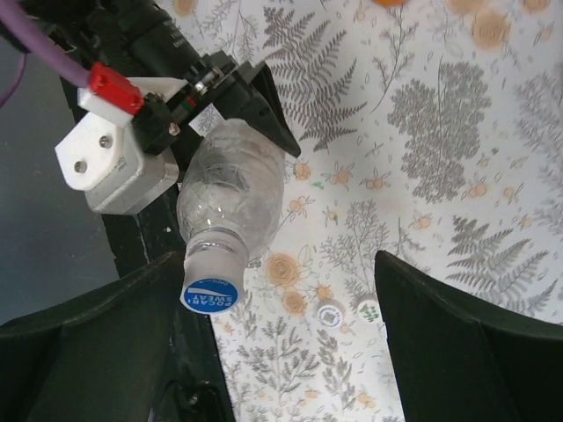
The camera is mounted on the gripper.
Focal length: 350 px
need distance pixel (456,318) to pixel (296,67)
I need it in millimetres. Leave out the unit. 329
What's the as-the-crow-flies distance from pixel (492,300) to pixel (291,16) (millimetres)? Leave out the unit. 352
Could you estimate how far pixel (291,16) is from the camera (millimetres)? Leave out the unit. 348
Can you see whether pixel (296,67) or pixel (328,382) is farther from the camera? pixel (328,382)
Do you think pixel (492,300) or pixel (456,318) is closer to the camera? pixel (456,318)
